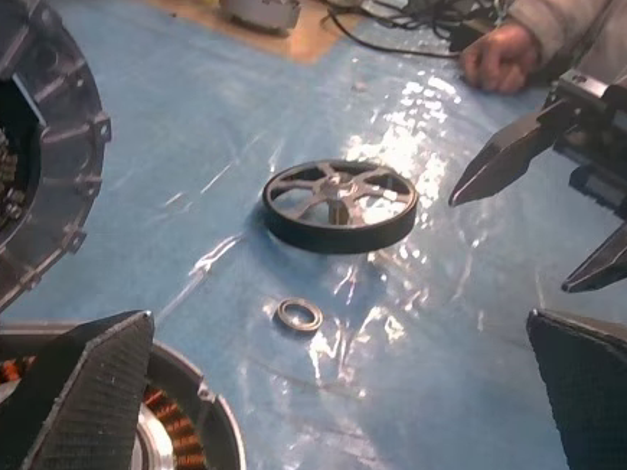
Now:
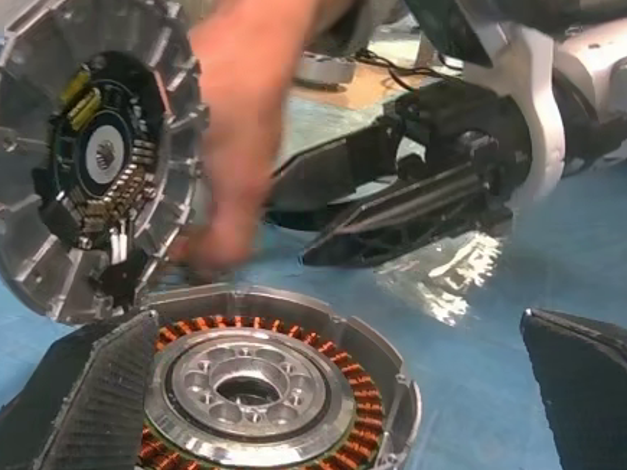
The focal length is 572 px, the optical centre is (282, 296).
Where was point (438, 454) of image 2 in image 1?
out of view
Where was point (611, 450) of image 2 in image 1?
on the gripper
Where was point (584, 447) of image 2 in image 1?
on the gripper
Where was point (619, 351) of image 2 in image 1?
on the gripper
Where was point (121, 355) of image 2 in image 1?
on the gripper
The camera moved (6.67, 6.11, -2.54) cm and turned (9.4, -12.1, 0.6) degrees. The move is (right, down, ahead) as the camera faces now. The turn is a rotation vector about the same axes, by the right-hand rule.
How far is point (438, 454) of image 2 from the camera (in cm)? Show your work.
Same point in image 1: out of view, so can't triangulate
Depth by eye ≈ 17.6 cm
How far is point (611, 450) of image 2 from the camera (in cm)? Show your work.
Same point in image 1: it moves with the camera, so can't triangulate
Depth by eye ≈ 7.7 cm
